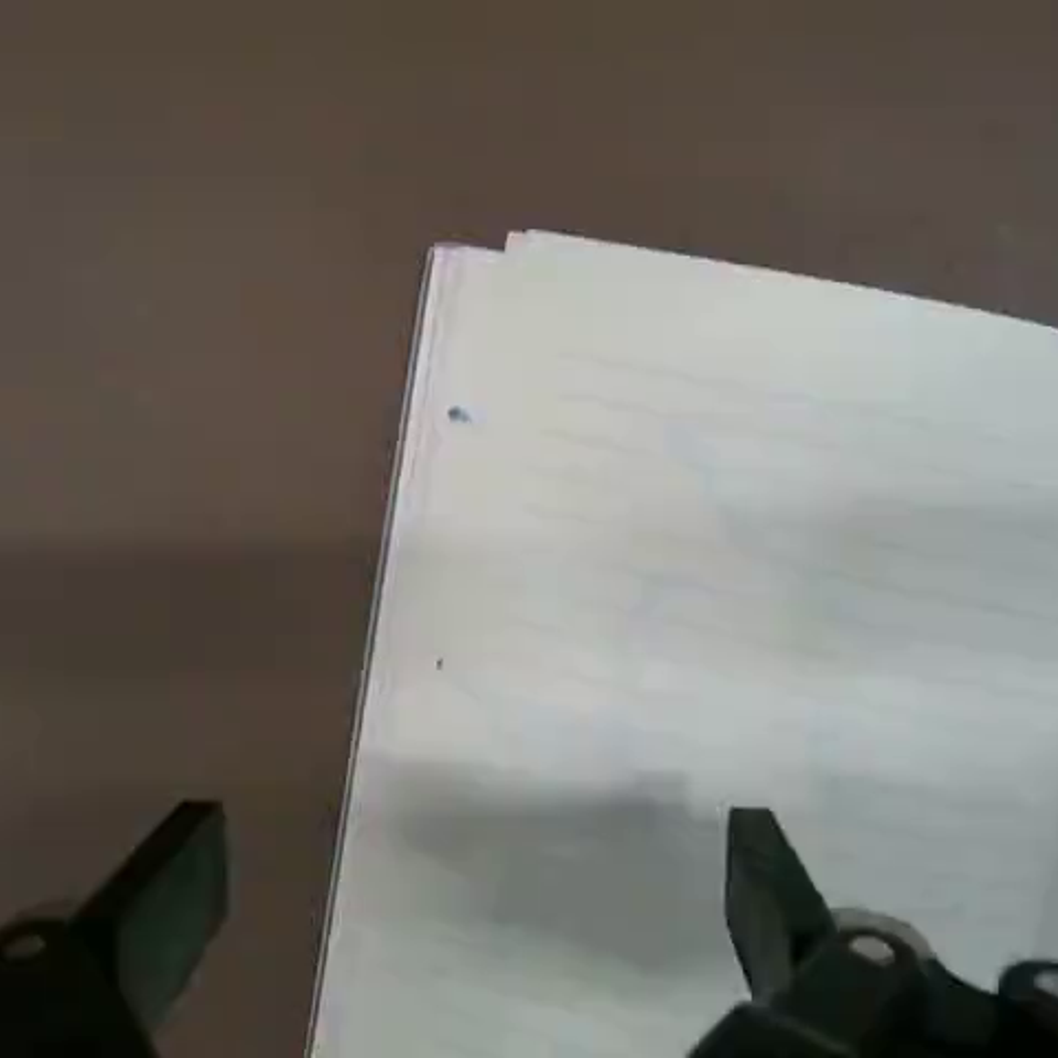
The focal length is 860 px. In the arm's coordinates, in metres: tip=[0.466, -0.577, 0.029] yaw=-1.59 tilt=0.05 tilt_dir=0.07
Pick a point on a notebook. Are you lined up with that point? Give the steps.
Notebook: pixel (854, 560)
Going straight down, the gripper lands at: (490, 766)
Offset right in the image ~ 0.075 m
Offset up in the image ~ 0.044 m
Image right, in the arm's axes = (cos(yaw), sin(yaw)) = (cos(-1.59), sin(-1.59)) = (-0.019, -1.000)
Image up, in the arm's axes = (-sin(yaw), cos(yaw)) = (1.000, -0.019)
Move = offset right * image right + offset up * image up = 0.075 * (-0.019, -1.000) + 0.044 * (1.000, -0.019) = (0.043, -0.076) m
New position = tip + move = (0.466, -0.577) + (0.043, -0.076) = (0.509, -0.653) m
Distance to move = sqrt(0.043**2 + (-0.076)**2) = 0.087 m
Lined up (within 0.02 m)? 0.087 >= 0.02, so no
